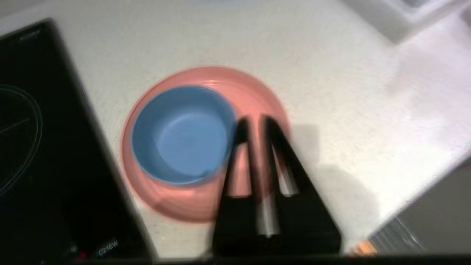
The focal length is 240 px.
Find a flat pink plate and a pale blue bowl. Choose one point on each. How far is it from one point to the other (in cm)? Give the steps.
Flat pink plate: at (254, 95), depth ≈ 32.7 cm
Pale blue bowl: at (181, 134), depth ≈ 30.2 cm
Offset across the image ≈ 10.7 cm
Depth offset = 32.7 − 30.2 = 2.5 cm
Distance = √(offset across the image² + depth offset²) = √(10.7² + 2.5²) = 11.0 cm
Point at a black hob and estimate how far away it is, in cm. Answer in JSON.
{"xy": [37, 147], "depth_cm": 30.4}
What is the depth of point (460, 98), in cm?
31.6
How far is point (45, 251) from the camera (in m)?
0.256
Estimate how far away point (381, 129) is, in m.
0.303
